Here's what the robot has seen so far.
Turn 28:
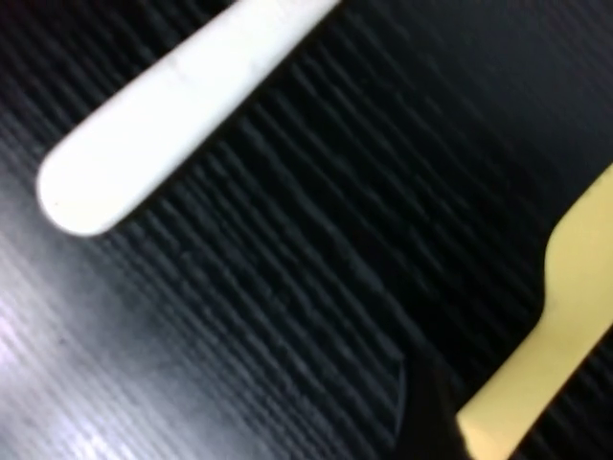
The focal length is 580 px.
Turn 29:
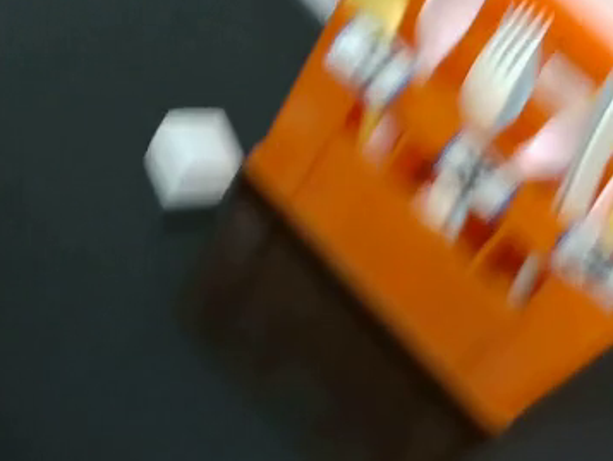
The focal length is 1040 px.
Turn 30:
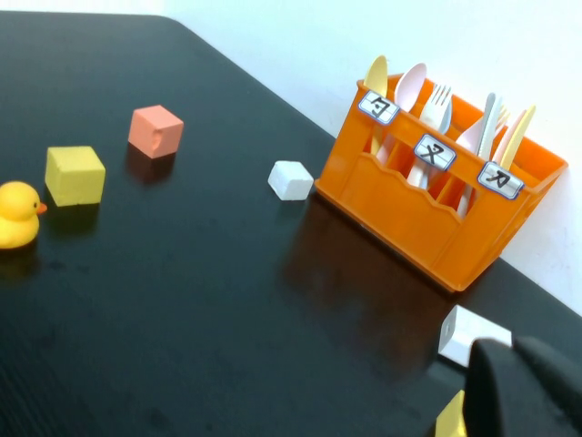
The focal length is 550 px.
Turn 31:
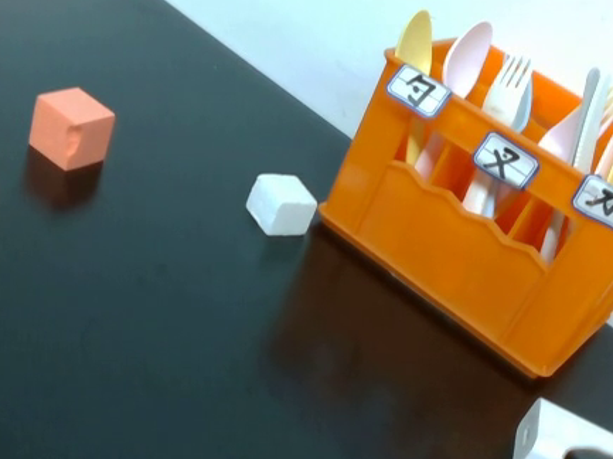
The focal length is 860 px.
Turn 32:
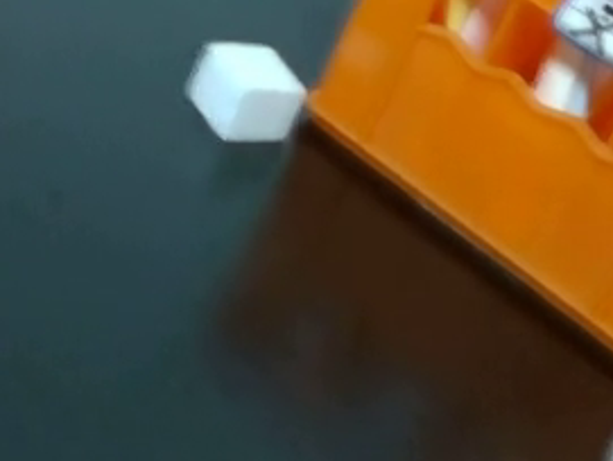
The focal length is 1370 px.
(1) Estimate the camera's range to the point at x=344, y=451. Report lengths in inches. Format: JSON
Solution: {"estimate_in": 18.2}
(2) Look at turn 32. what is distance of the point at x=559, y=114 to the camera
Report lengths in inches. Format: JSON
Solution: {"estimate_in": 21.6}
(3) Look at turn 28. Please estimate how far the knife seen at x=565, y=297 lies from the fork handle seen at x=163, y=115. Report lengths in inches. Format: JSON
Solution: {"estimate_in": 4.2}
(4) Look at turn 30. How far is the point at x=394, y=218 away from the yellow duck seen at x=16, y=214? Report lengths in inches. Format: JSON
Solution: {"estimate_in": 13.8}
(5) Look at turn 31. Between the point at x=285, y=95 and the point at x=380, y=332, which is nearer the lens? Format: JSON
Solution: {"estimate": "point at x=380, y=332"}
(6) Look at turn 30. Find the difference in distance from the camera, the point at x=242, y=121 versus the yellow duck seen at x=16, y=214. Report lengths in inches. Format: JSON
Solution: {"estimate_in": 11.8}
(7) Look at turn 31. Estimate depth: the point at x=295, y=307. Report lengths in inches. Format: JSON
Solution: {"estimate_in": 20.8}
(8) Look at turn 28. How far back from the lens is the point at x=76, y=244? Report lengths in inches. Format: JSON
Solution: {"estimate_in": 6.0}
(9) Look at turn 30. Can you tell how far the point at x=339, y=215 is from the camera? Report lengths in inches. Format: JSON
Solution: {"estimate_in": 23.7}
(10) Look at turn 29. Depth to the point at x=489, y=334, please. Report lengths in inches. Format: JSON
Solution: {"estimate_in": 19.9}
